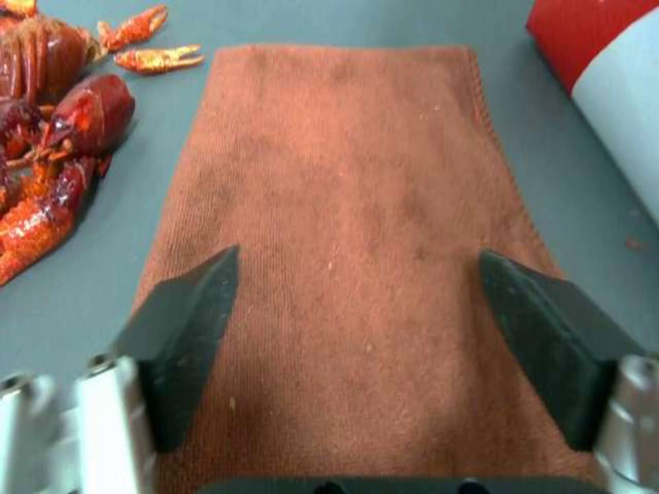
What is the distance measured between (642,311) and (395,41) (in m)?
0.19

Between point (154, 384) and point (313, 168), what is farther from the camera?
point (313, 168)

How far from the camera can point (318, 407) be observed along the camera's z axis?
0.384ft

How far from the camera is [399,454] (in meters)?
0.11

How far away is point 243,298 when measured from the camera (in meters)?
0.14

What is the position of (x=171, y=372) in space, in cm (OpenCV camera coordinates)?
(-3.8, 2.2, 7.9)

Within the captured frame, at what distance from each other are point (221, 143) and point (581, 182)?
0.621ft

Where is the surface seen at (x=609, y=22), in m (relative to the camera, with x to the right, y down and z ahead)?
(0.136, -0.083, 0.162)

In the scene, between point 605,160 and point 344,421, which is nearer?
point 344,421

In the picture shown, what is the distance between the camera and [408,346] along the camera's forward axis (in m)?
0.13

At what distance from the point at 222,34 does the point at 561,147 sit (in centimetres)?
22.7

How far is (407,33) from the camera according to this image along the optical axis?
0.25 metres

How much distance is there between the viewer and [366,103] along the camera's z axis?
0.631 ft

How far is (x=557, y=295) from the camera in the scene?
0.322ft

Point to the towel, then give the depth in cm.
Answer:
(357, 226), 15.4 cm

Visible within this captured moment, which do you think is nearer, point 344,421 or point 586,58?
point 344,421

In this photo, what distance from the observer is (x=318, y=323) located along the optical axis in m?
0.13

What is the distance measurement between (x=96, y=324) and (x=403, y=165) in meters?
0.14
